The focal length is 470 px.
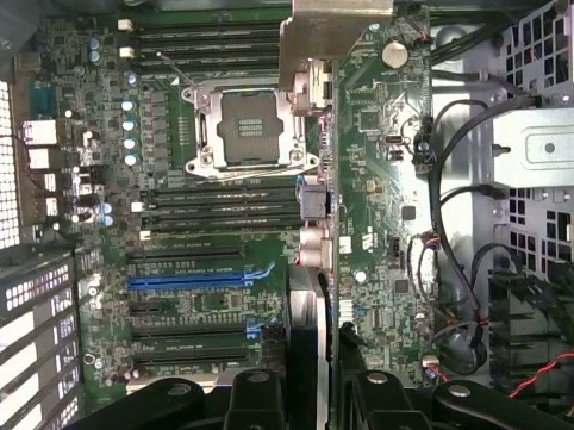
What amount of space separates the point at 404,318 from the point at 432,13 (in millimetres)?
243

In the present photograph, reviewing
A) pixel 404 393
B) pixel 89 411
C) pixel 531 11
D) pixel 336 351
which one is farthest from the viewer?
pixel 89 411

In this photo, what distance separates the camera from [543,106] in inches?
12.45

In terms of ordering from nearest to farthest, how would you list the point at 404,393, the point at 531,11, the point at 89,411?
1. the point at 404,393
2. the point at 531,11
3. the point at 89,411

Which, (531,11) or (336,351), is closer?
(336,351)

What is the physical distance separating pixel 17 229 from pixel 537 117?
350 millimetres

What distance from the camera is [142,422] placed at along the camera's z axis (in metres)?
0.09

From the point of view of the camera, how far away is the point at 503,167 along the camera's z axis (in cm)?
28.7

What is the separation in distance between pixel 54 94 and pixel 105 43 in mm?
55

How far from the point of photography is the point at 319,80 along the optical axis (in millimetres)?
141

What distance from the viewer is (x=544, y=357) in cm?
30.5

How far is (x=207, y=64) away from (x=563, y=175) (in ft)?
0.85

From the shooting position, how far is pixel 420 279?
1.224 ft

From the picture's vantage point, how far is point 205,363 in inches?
14.70

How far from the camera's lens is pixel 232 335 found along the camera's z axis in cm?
37.2

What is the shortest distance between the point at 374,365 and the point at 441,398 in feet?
0.96

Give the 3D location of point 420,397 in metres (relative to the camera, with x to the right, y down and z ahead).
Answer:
(0.030, 0.040, 0.105)

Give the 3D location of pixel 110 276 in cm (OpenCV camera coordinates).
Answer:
(-13.8, 4.8, 36.7)

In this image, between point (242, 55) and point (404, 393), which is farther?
point (242, 55)

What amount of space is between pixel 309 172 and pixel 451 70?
0.14 metres

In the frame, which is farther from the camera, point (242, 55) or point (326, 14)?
point (242, 55)

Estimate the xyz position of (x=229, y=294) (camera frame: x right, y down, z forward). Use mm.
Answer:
(-45, 62, 371)

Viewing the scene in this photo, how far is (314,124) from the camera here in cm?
35.7
